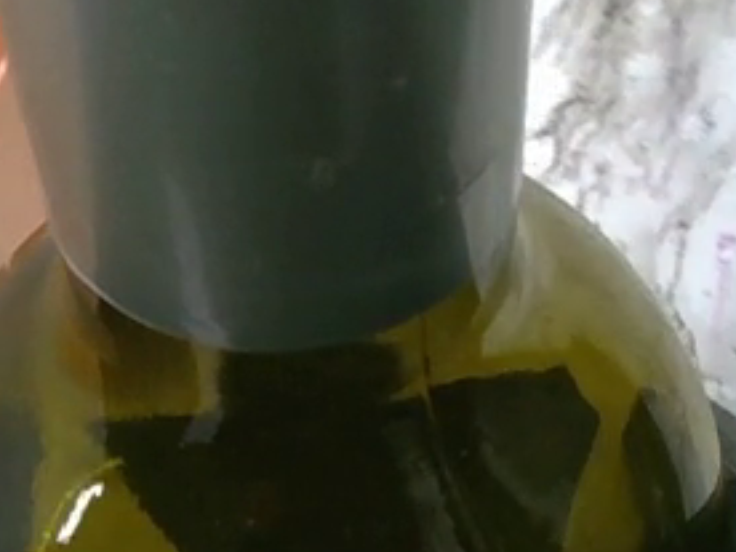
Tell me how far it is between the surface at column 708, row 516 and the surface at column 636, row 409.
approx 1.5 centimetres
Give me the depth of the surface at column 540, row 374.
It's 8.9 centimetres away.
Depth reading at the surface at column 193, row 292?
The surface at column 193, row 292 sits about 7.7 centimetres away.
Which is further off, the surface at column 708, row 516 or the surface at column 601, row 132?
The surface at column 601, row 132 is farther.
